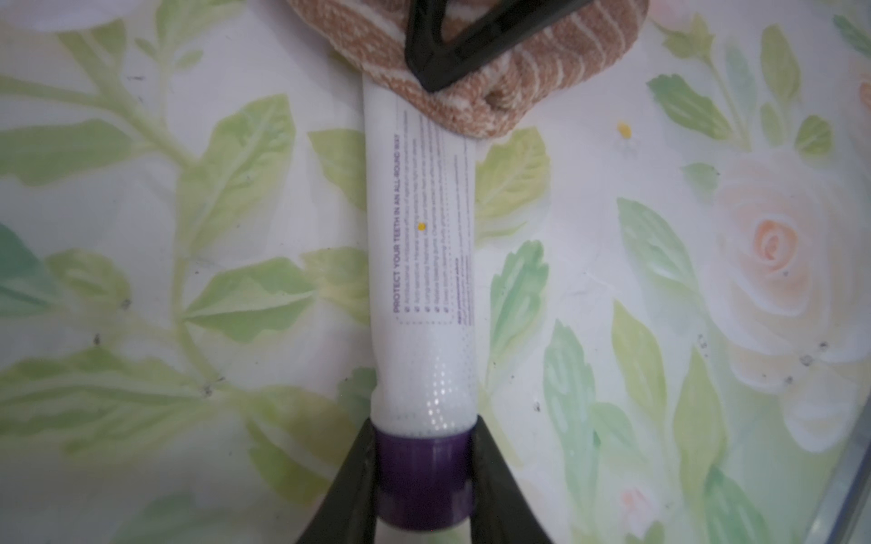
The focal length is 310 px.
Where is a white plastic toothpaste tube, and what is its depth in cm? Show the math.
Position in the image: (418, 157)
Edge pixels: (370, 303), (472, 301)
Apparent size = √((472 − 370)² + (303 − 301)²) = 102 px
True size ≈ 3.3 cm
Distance from the camera = focal length × true size / apparent size = 310 × 3.3 / 102 = 10.0 cm
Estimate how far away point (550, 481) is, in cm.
10.5
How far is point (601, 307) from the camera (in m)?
0.123
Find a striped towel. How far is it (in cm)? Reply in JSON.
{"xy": [582, 44], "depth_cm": 10.8}
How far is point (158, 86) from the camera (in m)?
0.101
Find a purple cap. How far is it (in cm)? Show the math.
Position in the image: (424, 499)
Edge pixels: (377, 480), (471, 479)
Apparent size = √((471 − 377)² + (480 − 479)²) = 94 px
True size ≈ 2.4 cm
Distance from the camera = focal length × true size / apparent size = 310 × 2.4 / 94 = 7.9 cm
